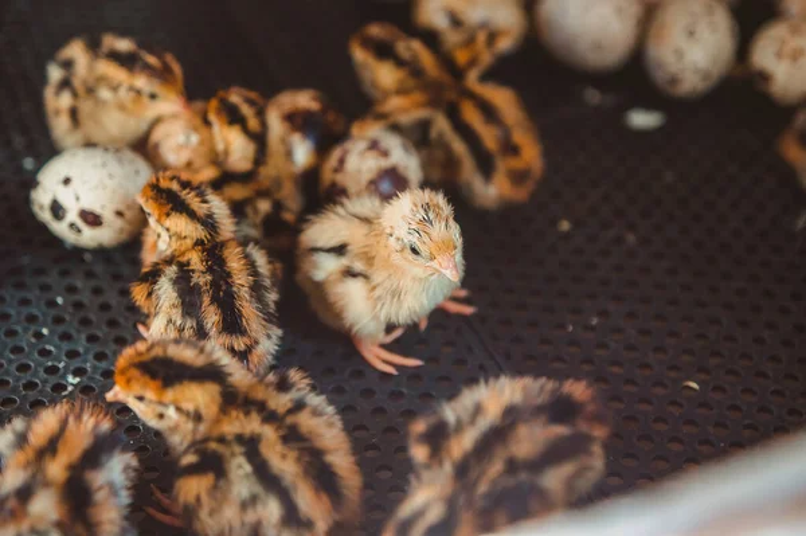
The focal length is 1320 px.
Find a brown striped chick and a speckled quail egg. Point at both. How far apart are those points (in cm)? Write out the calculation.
Brown striped chick: at (207, 274), depth ≈ 31.1 cm
Speckled quail egg: at (92, 195), depth ≈ 34.1 cm
Gap across the image ≈ 4.0 cm
Depth gap = 34.1 − 31.1 = 3.0 cm
Distance = √(gap across the image² + depth gap²) = √(4.0² + 3.0²) = 5.0 cm
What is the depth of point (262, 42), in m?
0.421
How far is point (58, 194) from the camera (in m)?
0.342
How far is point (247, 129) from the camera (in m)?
0.350
